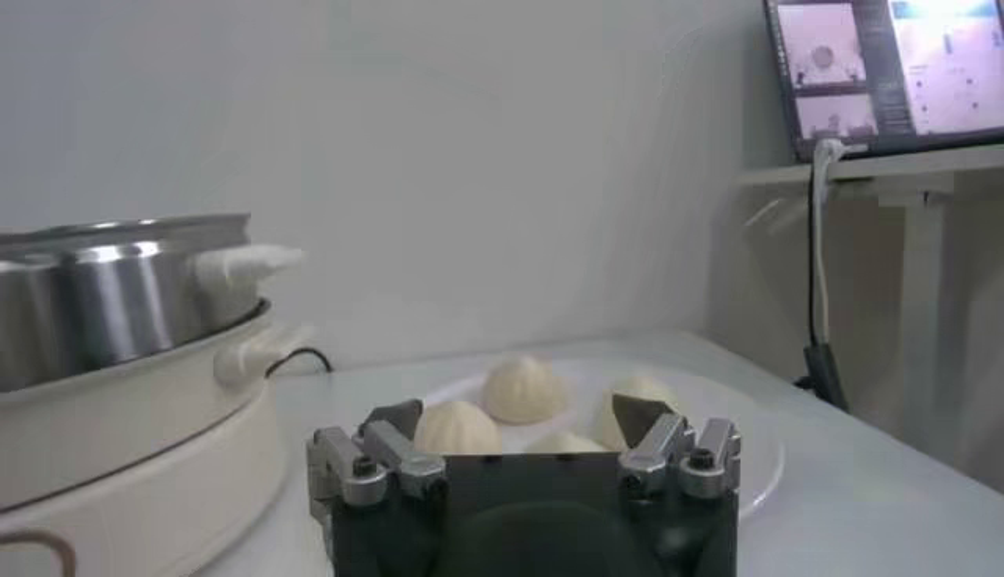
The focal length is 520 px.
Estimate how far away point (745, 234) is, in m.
0.821
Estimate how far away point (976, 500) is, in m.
0.352
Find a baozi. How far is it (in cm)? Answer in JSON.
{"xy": [526, 388], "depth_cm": 50.8}
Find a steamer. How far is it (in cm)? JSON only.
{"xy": [120, 297], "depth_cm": 29.1}
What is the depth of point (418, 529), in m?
0.133
